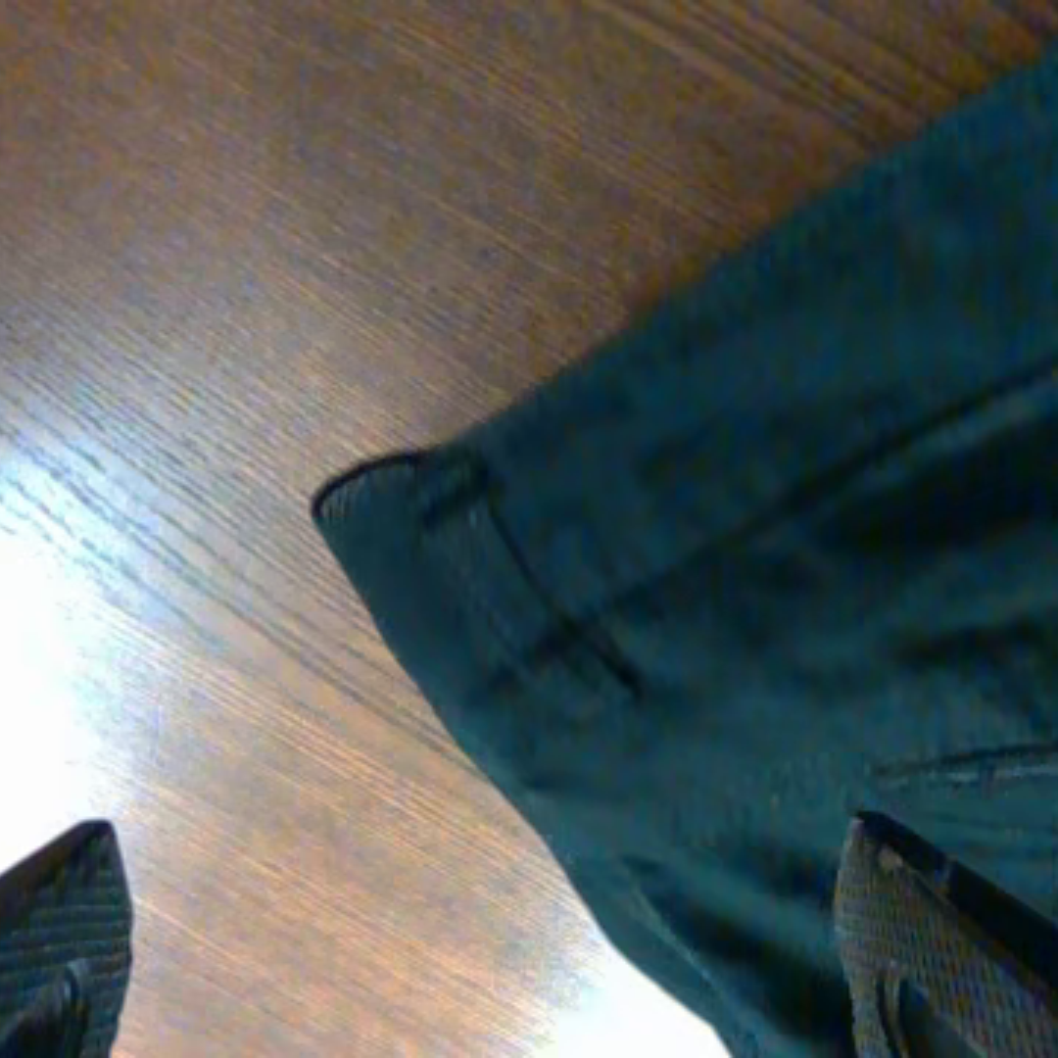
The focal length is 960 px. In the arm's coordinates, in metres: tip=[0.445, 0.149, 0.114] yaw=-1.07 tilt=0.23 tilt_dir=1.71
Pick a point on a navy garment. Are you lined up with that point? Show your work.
Navy garment: pixel (936, 545)
Where the gripper would land: (608, 484)
Error right in the image: about 0.069 m
Error up in the image: about -0.008 m
Image right, in the arm's axes = (cos(yaw), sin(yaw)) = (cos(-1.07), sin(-1.07)) = (0.480, -0.877)
Image up, in the arm's axes = (-sin(yaw), cos(yaw)) = (0.877, 0.480)
Move = error right * image right + error up * image up = 0.069 * (0.480, -0.877) + (-0.008) * (0.877, 0.480) = (0.026, -0.064) m
Goal = tip + move = (0.445, 0.149) + (0.026, -0.064) = (0.471, 0.085) m
Length of the move = sqrt(0.026^2 + (-0.064)^2) = 0.069 m
Lined up (within 0.02 m)? 0.069 >= 0.02, so no
